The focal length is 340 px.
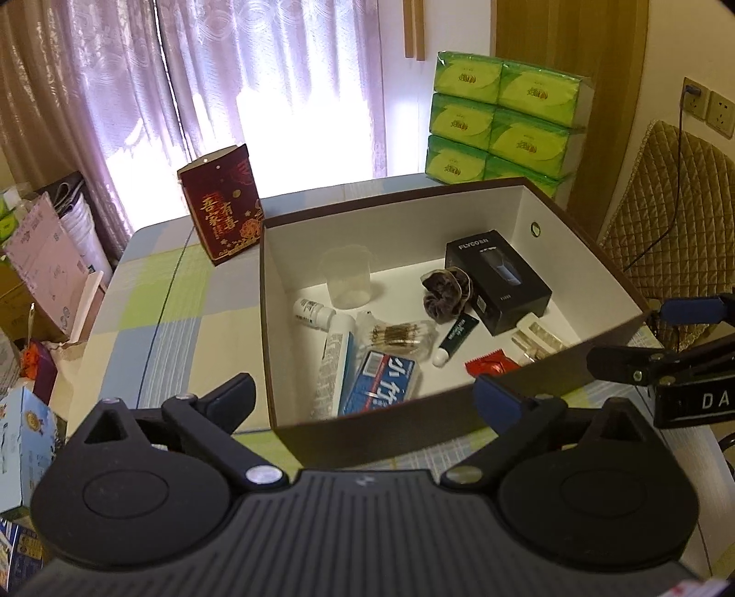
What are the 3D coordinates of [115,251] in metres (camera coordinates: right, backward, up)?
(-1.253, -1.379, 0.215)

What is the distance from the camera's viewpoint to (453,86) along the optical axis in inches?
19.76

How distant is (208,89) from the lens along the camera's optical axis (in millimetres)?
1090

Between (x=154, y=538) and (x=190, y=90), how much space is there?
1490 millimetres

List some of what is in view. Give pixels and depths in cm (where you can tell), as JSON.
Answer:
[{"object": "quilted chair", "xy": [657, 191]}, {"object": "black shaver box", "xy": [499, 280], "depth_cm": 37.4}, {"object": "clear cup", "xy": [347, 278]}, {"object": "white tube", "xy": [336, 363], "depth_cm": 33.8}, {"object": "red sachet", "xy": [492, 368]}, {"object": "blue packet", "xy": [379, 384], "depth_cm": 31.4}]

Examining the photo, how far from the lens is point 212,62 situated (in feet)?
3.334

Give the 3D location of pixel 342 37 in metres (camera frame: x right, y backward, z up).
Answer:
(-0.086, -1.035, 0.979)

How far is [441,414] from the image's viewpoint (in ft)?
0.776

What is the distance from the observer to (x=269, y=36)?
0.997 meters

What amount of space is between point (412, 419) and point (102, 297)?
1.406 m

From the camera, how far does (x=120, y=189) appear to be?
4.063 feet

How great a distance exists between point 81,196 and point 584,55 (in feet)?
5.905

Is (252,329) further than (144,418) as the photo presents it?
Yes

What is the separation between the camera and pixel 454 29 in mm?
578

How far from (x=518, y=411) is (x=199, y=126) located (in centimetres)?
149.9

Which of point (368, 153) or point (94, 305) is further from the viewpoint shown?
point (368, 153)

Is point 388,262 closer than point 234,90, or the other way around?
point 388,262

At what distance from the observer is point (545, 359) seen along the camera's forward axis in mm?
219
